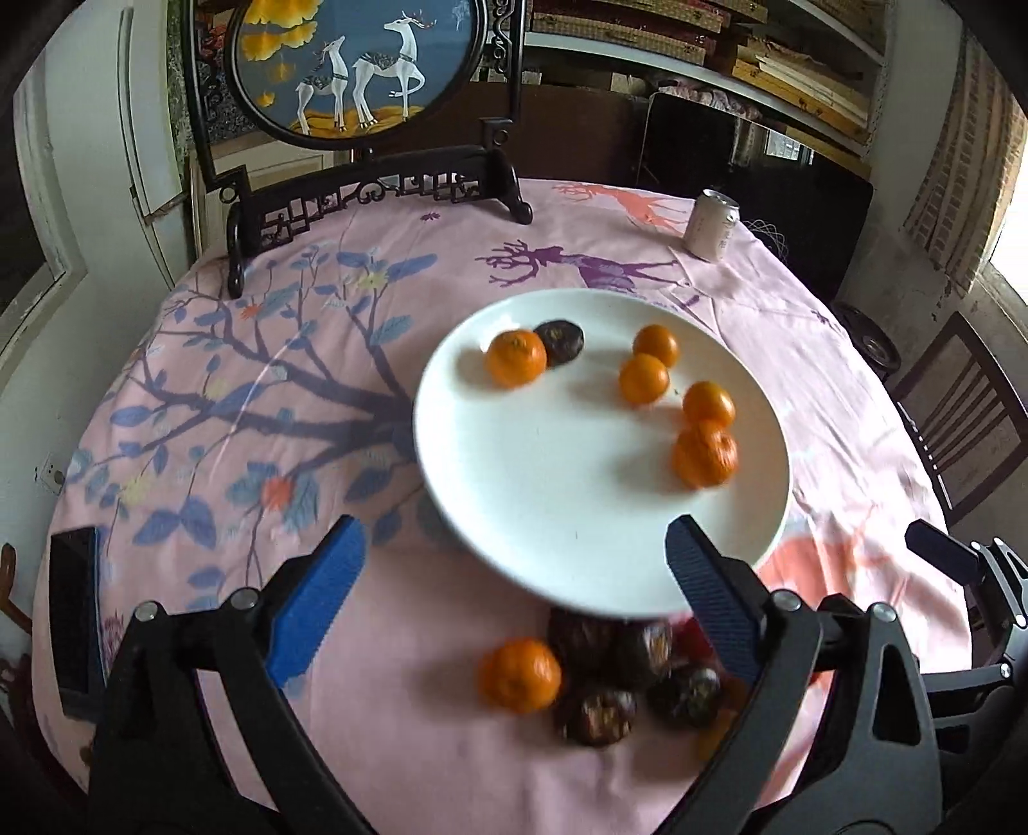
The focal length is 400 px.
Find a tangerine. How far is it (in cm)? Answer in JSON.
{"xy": [515, 358], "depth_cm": 25.9}
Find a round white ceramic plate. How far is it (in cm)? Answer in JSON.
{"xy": [554, 480], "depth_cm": 23.7}
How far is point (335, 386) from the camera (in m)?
0.278
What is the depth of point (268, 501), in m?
0.213
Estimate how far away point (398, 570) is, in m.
0.198
